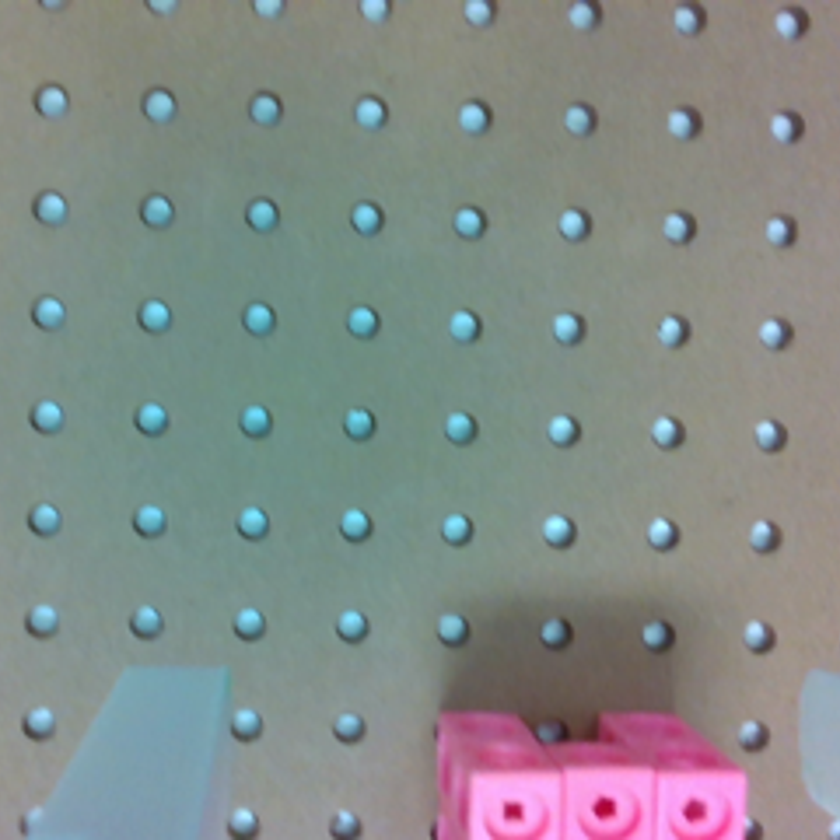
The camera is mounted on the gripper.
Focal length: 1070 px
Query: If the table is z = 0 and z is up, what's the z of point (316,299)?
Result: 0.0 centimetres.
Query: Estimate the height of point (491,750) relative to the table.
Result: 2.7 centimetres.
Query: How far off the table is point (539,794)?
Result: 4.0 centimetres.
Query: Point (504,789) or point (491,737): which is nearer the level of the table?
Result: Point (491,737).
